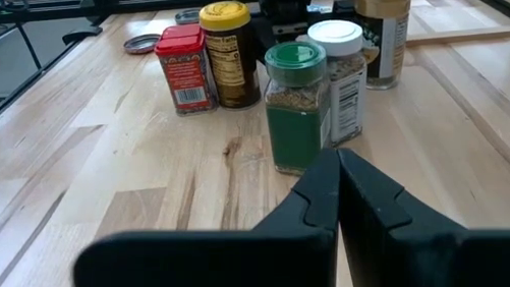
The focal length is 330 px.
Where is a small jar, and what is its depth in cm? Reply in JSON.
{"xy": [298, 115], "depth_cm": 24.3}
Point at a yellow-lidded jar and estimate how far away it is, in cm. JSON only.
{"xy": [226, 14], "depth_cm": 30.9}
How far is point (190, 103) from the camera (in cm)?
35.5
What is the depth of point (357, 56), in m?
0.263
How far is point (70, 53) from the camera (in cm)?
51.5
